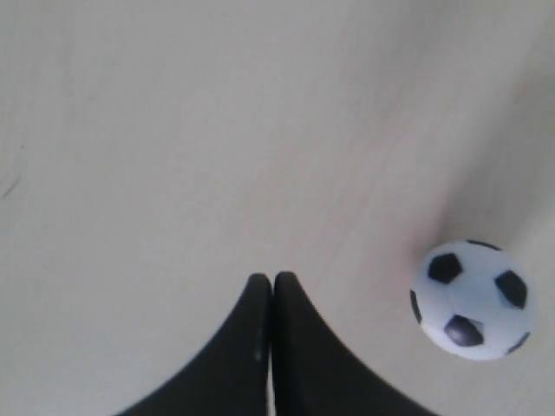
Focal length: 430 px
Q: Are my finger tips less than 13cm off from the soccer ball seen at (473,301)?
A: yes
